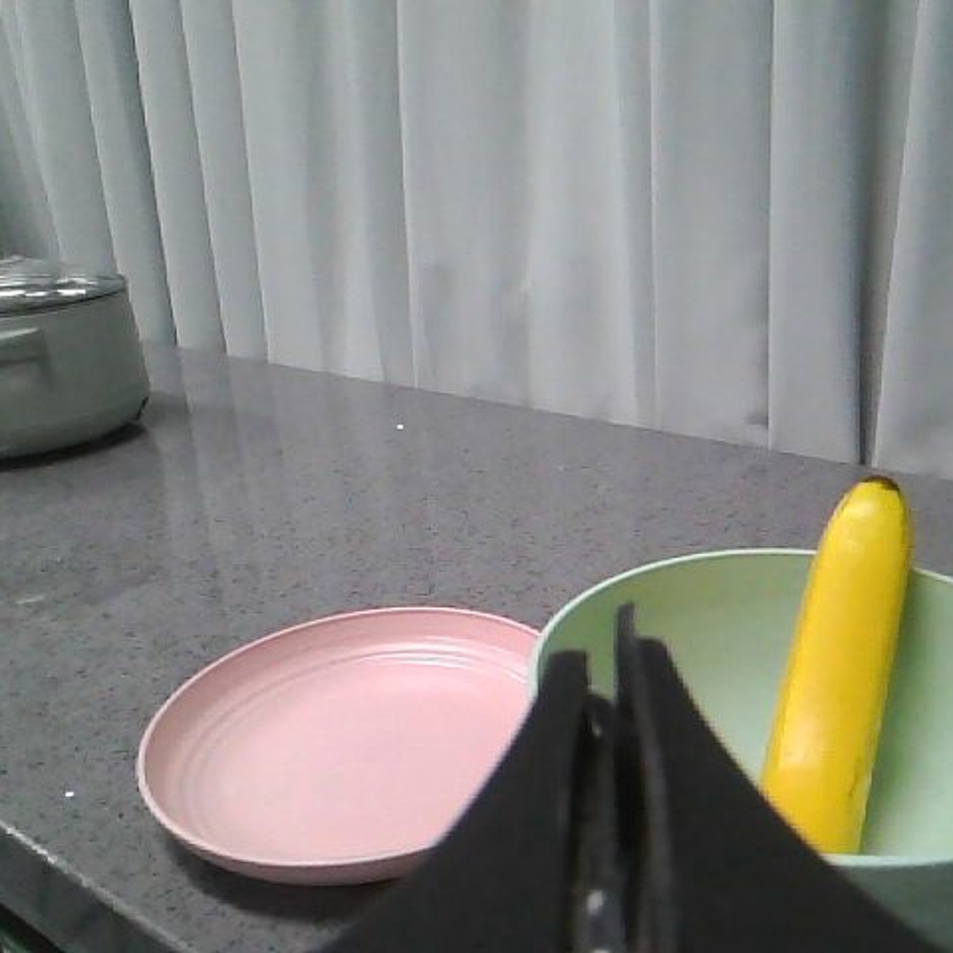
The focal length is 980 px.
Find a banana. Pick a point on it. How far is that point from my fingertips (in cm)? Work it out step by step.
Where the fingertips would meet: pixel (616, 722), depth: about 11.7 cm
Banana: pixel (824, 739), depth: about 36.6 cm
Ahead = object depth - fingertip depth = 36.6 - 11.7 = 24.9 cm
Right of the fingertips: about 8.4 cm
Down from the fingertips: about 7.5 cm
Total distance = sqrt(ahead^2 + right^2 + down^2) = sqrt(24.9^2 + 8.4^2 + 7.5^2) = 27.3 cm
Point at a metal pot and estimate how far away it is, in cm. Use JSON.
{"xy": [52, 358], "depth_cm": 86.8}
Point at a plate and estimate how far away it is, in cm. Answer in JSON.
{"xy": [316, 759], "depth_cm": 45.6}
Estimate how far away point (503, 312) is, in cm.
101.0
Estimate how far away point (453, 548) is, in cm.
69.1
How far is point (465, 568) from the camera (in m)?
0.66
